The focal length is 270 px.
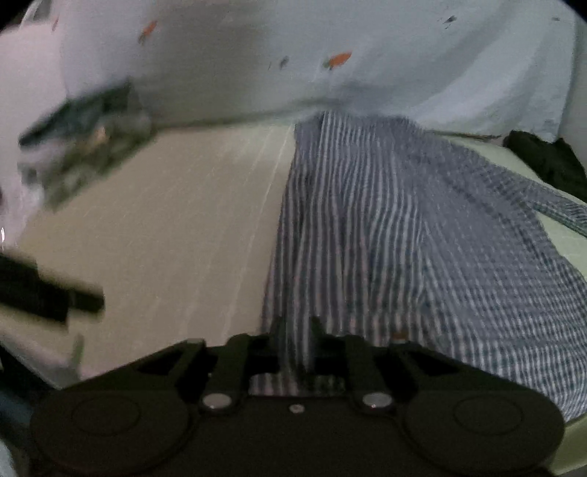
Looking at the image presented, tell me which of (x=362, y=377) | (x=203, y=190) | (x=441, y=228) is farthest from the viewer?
(x=203, y=190)

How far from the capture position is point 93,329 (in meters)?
0.21

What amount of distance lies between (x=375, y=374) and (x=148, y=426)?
5.7 centimetres

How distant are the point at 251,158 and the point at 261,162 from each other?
0.091 feet

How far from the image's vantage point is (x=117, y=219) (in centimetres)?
35.3

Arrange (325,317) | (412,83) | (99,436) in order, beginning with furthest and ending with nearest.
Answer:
(412,83)
(325,317)
(99,436)

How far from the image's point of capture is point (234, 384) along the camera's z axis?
62mm

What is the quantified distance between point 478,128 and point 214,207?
2.238 feet

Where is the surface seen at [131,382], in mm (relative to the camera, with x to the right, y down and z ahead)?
(-43, 34, 56)

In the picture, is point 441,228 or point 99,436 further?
point 441,228

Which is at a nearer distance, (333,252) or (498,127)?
(333,252)

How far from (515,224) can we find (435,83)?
40.5 cm

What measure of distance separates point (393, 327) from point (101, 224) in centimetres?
42.3

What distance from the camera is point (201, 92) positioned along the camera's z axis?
520 mm

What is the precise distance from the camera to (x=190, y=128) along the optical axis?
0.60 m

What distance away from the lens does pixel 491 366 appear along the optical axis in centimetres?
16.5

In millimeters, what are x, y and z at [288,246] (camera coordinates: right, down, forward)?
(-9, -8, 274)

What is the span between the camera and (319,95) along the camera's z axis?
0.54m

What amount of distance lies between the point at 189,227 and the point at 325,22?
47.2 centimetres

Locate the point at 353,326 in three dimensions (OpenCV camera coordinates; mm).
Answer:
(41, 53, 195)

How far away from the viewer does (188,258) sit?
0.28 metres

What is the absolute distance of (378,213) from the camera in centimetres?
26.6

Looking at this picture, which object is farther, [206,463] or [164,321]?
[164,321]
